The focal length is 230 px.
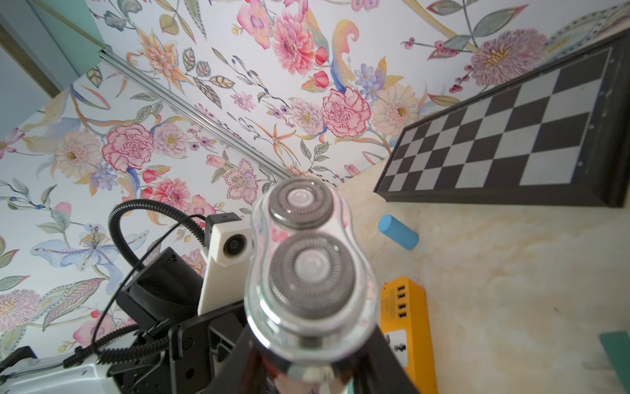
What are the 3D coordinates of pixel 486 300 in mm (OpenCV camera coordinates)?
(176, 99, 242)

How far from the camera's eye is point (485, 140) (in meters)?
0.30

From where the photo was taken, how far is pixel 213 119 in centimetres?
85.9

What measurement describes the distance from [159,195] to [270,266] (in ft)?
2.78

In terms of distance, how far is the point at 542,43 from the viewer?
326 mm

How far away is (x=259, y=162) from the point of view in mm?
917

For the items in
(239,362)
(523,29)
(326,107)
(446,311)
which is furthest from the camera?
(326,107)

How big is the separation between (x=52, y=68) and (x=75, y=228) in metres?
1.17

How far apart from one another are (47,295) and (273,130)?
734mm

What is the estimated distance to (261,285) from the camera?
2.44 inches

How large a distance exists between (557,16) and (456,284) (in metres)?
0.35

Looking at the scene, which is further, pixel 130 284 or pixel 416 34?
pixel 416 34

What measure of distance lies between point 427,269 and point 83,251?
0.86 m

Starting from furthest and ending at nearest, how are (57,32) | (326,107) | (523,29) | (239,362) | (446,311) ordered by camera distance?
(57,32)
(326,107)
(523,29)
(446,311)
(239,362)

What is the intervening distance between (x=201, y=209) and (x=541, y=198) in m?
0.83

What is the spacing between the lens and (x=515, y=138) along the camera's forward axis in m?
0.26

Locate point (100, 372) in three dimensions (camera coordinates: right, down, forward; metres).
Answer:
(-0.216, 0.164, 0.227)

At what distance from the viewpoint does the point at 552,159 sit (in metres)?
0.22

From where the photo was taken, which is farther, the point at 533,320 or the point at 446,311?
the point at 446,311

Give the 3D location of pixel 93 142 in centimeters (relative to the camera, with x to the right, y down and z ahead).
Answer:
(-70.0, -16.1, 68.3)

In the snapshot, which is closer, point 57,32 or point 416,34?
point 416,34

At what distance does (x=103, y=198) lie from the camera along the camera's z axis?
26.24 inches

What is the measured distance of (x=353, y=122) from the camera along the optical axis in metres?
0.59
